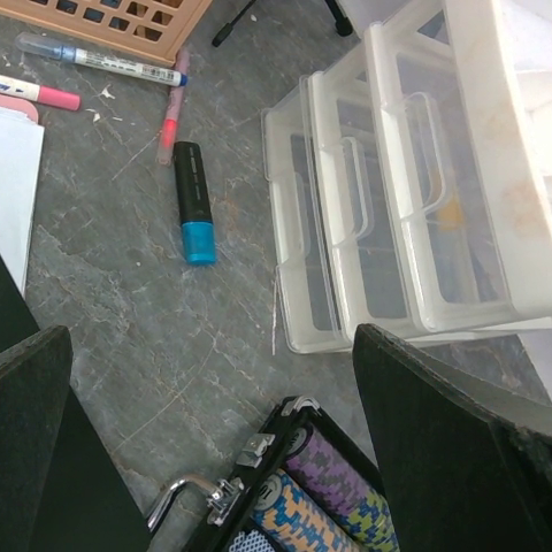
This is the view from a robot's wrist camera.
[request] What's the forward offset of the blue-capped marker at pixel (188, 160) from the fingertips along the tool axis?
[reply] 25.3 centimetres
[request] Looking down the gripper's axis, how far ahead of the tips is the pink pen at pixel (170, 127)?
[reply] 27.5 centimetres
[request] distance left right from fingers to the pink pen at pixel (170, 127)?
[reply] 3.7 centimetres left
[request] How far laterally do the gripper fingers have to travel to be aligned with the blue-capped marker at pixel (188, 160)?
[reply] 2.3 centimetres left
